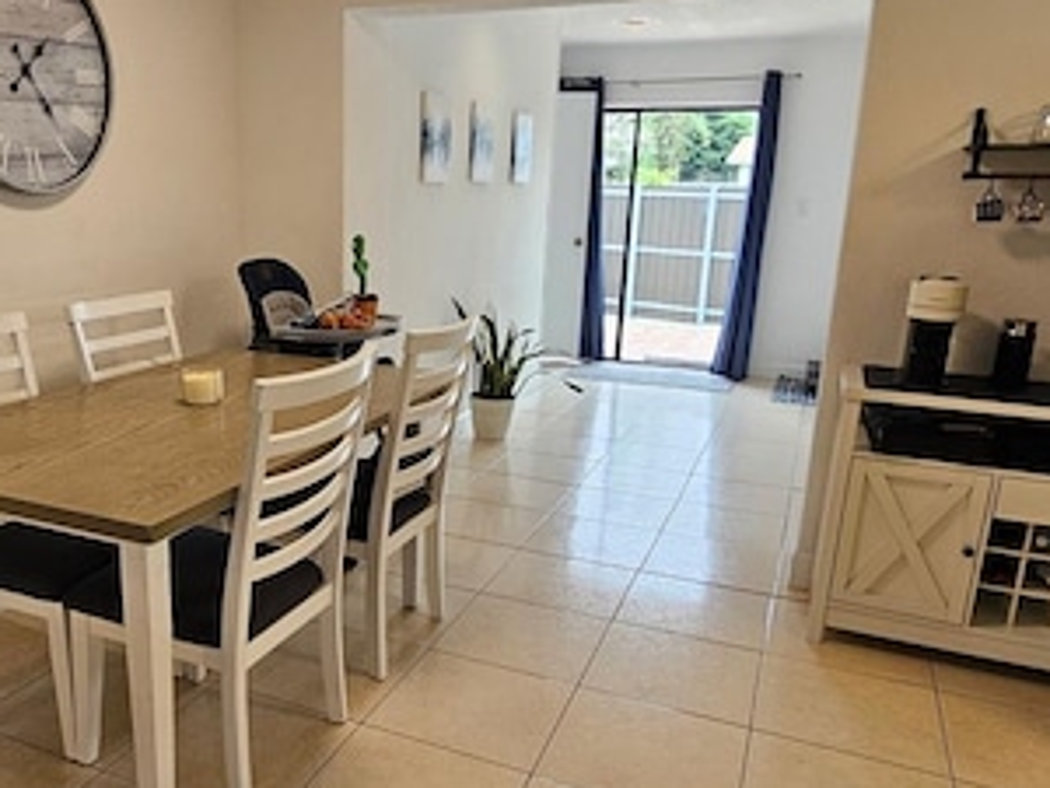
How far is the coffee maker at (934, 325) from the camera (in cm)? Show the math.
Endpoints: (942, 275), (924, 388)
Real span ≈ 32.3 cm
Span in the image = √((942 - 924)² + (388 - 275)²) = 114 px
Focal length ≈ 930 px
Depth = focal length × real span / span in the image = 930 × 32.3 / 114 = 263.5 cm
